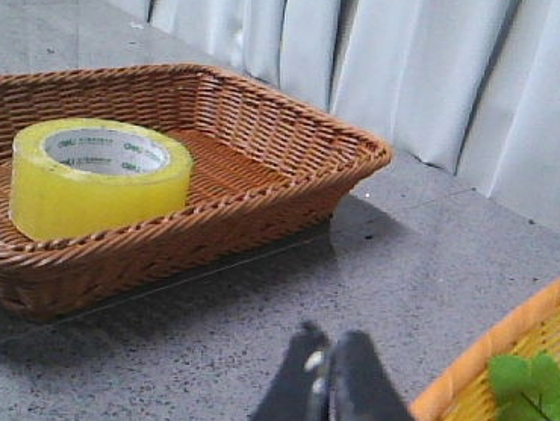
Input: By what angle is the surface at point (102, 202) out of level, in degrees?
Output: about 84 degrees
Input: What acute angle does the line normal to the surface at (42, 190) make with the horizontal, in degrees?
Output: about 3 degrees
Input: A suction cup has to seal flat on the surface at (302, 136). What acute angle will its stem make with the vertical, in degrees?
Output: about 72 degrees
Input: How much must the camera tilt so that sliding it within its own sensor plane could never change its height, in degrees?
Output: about 64 degrees
